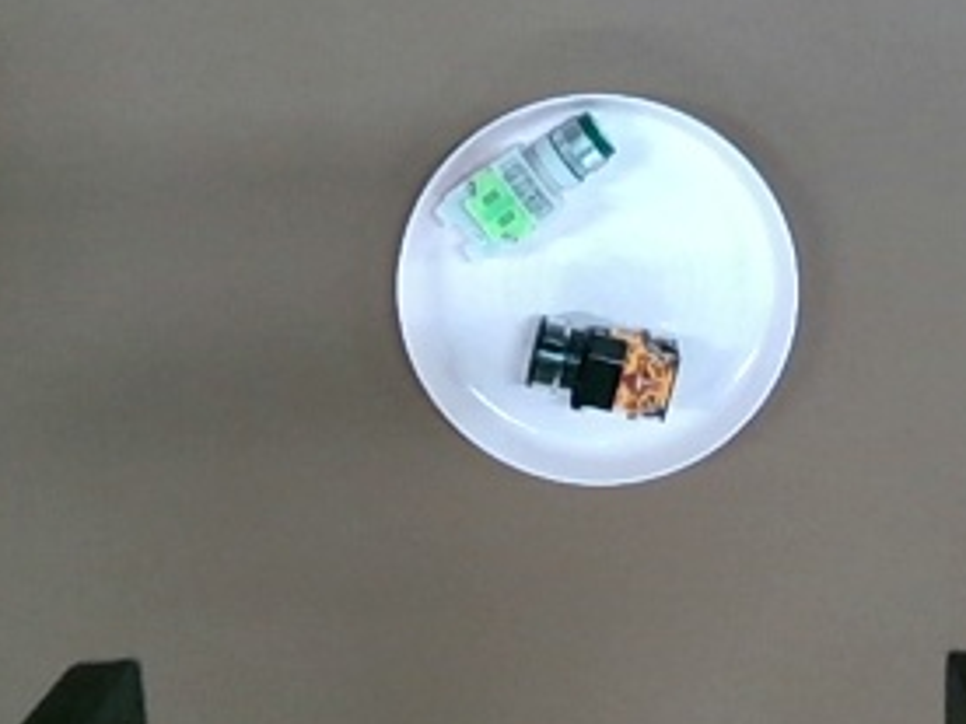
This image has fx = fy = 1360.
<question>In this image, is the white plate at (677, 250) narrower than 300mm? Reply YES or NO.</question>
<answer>YES</answer>
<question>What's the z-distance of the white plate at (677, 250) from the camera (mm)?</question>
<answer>636</answer>
